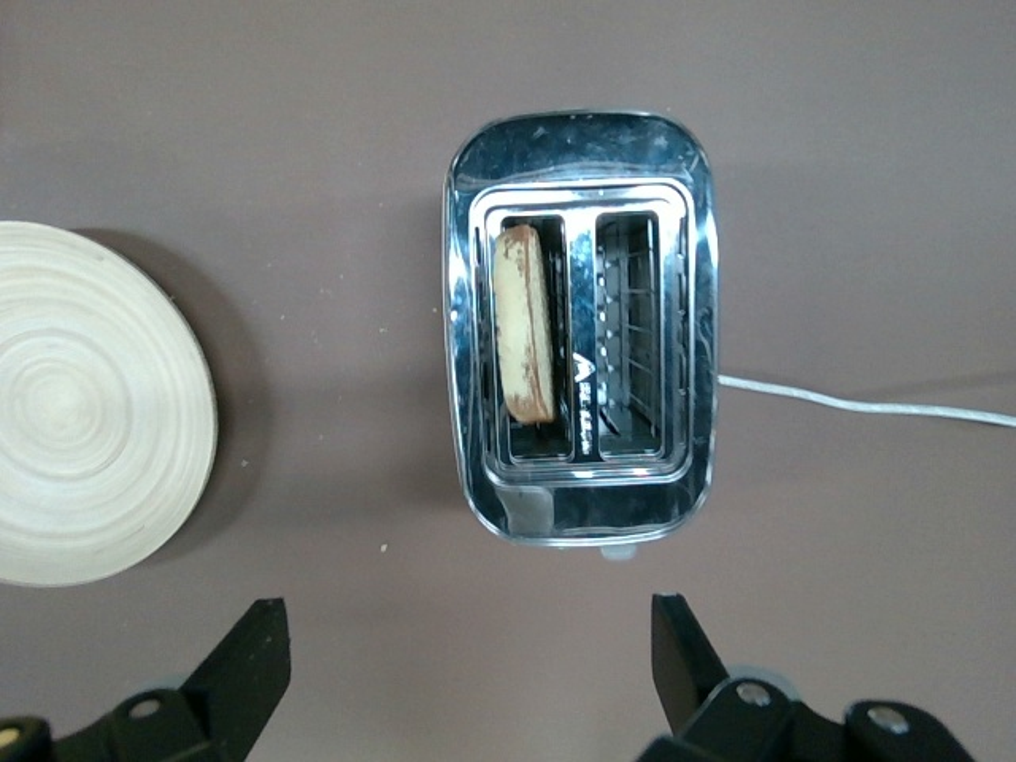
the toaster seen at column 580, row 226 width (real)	15.3 centimetres
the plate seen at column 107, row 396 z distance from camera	51.8 centimetres
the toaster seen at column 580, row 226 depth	34.0 centimetres
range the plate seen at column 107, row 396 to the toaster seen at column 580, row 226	43.3 centimetres
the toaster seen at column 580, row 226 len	24.4 centimetres
